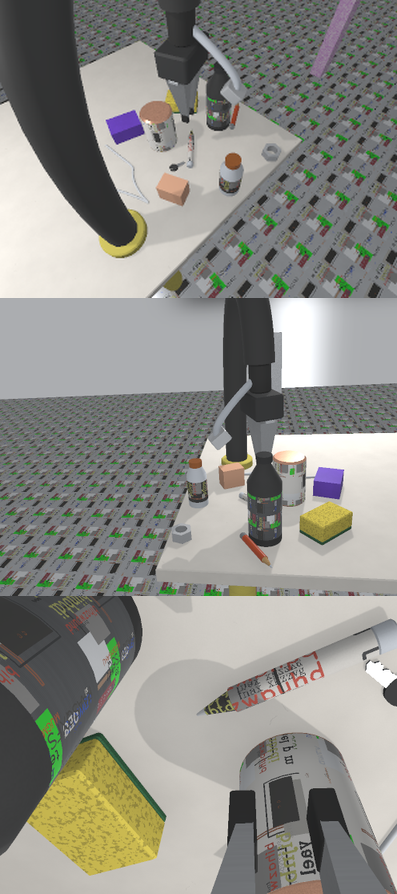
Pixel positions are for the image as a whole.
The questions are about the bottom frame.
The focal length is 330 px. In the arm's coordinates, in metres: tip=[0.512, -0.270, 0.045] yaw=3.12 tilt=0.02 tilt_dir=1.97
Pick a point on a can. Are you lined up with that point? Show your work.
Can: at (286, 831)
Going straight down, the gripper lands at: (266, 694)
Error right in the picture ~ 0.006 m
Error up in the picture ~ -0.037 m
Picture right, in the arm's axes = (cos(yaw), sin(yaw)) = (cos(3.12), sin(3.12)) = (-1.000, 0.022)
Picture up, in the arm's axes = (-sin(yaw), cos(yaw)) = (-0.022, -1.000)
Move = error right * picture right + error up * picture up = 0.006 * (-1.000, 0.022) + (-0.037) * (-0.022, -1.000) = (-0.005, 0.037) m
New position = tip + move = (0.512, -0.270) + (-0.005, 0.037) = (0.507, -0.233) m
Distance to move = sqrt((-0.005)**2 + 0.037**2) = 0.037 m
Lined up (within 0.02 m)? 0.037 >= 0.02, so no
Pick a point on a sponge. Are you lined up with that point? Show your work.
Sponge: at (99, 810)
Going straight down, the gripper lands at: (266, 694)
Error right in the picture ~ -0.103 m
Error up in the picture ~ -0.063 m
Picture right, in the arm's axes = (cos(yaw), sin(yaw)) = (cos(3.12), sin(3.12)) = (-1.000, 0.022)
Picture up, in the arm's axes = (-sin(yaw), cos(yaw)) = (-0.022, -1.000)
Move = error right * picture right + error up * picture up = -0.103 * (-1.000, 0.022) + (-0.063) * (-0.022, -1.000) = (0.104, 0.061) m
New position = tip + move = (0.512, -0.270) + (0.104, 0.061) = (0.616, -0.209) m
Distance to move = sqrt(0.104**2 + 0.061**2) = 0.121 m
Lined up (within 0.02 m)? 0.121 >= 0.02, so no
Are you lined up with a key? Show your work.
Key: at (394, 684)
Going straight down, the gripper lands at: (266, 694)
Error right in the picture ~ 0.076 m
Error up in the picture ~ -0.003 m
Picture right, in the arm's axes = (cos(yaw), sin(yaw)) = (cos(3.12), sin(3.12)) = (-1.000, 0.022)
Picture up, in the arm's axes = (-sin(yaw), cos(yaw)) = (-0.022, -1.000)
Move = error right * picture right + error up * picture up = 0.076 * (-1.000, 0.022) + (-0.003) * (-0.022, -1.000) = (-0.076, 0.005) m
New position = tip + move = (0.512, -0.270) + (-0.076, 0.005) = (0.436, -0.265) m
Distance to move = sqrt((-0.076)**2 + 0.005**2) = 0.076 m
Lined up (within 0.02 m)? 0.076 >= 0.02, so no
